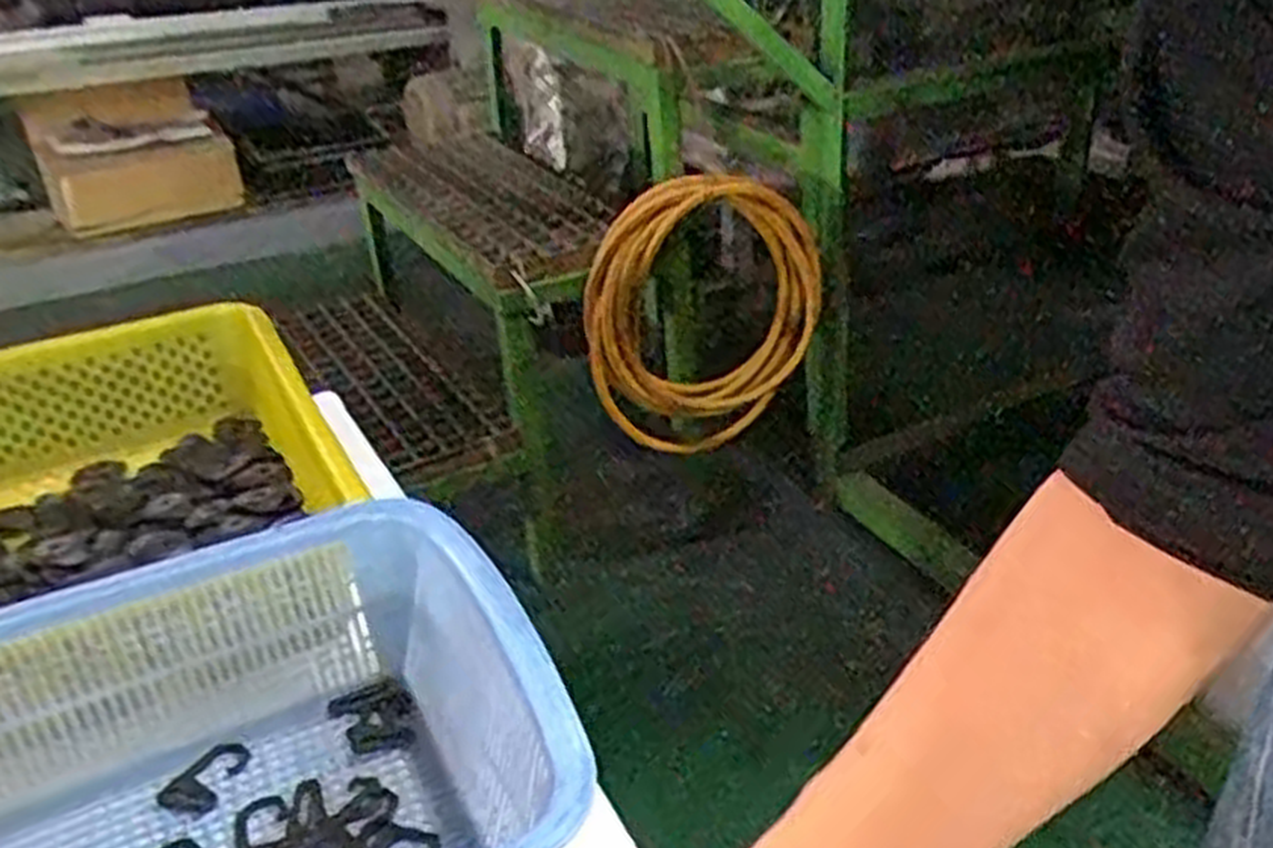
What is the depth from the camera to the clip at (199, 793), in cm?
52.9
